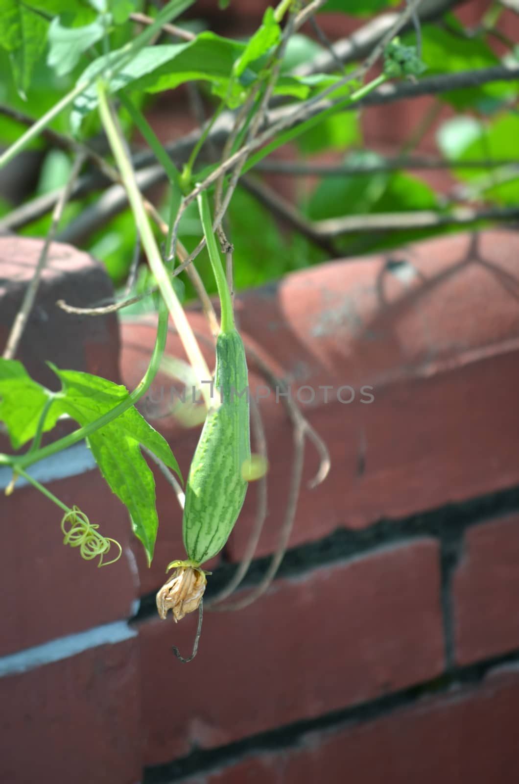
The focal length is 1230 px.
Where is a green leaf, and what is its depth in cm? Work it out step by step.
Pixel: (118, 447)
Edge pixels: (79, 372), (151, 558)
Size in the image = sqrt((151 - 79)**2 + (558 - 372)**2) = 199 px
Actual size ~ 8.7 cm
Distance = focal length * actual size / size in the image = 1230 * 8.7 / 199 = 53.8 cm
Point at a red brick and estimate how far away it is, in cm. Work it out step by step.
Pixel: (294, 652)
Edge pixels: (144, 711), (438, 594)
Size in the image = sqrt((438 - 144)**2 + (711 - 594)**2) = 316 px
Actual size ~ 20.7 cm
Distance = focal length * actual size / size in the image = 1230 * 20.7 / 316 = 80.6 cm
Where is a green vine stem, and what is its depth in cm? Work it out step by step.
Pixel: (151, 245)
Edge pixels: (97, 88), (208, 407)
Size in the image = sqrt((208 - 97)**2 + (407 - 88)**2) = 338 px
Actual size ~ 15.5 cm
Distance = focal length * actual size / size in the image = 1230 * 15.5 / 338 = 56.4 cm
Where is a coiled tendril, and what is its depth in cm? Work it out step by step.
Pixel: (86, 537)
Edge pixels: (63, 516), (114, 562)
Size in the image = sqrt((114 - 63)**2 + (562 - 516)**2) = 69 px
Actual size ~ 3.1 cm
Distance = focal length * actual size / size in the image = 1230 * 3.1 / 69 = 55.3 cm
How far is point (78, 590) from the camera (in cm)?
68.7
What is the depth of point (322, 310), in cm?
79.6
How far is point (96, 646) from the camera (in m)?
0.697
